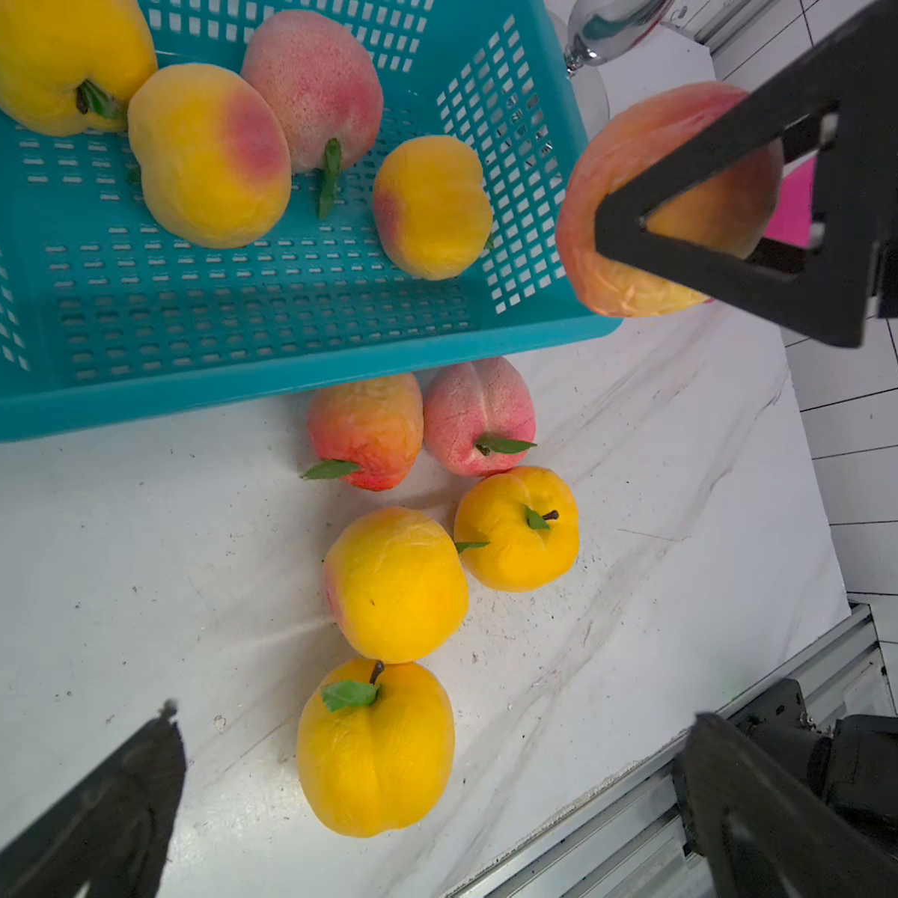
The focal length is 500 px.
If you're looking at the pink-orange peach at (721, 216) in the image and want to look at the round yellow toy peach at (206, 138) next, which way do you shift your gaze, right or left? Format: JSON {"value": "left"}
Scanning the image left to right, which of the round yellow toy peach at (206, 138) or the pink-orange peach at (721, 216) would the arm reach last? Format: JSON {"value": "the pink-orange peach"}
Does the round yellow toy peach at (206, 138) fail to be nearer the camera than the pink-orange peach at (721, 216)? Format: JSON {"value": "yes"}
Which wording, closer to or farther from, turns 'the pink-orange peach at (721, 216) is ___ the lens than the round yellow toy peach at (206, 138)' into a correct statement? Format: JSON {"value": "closer to"}
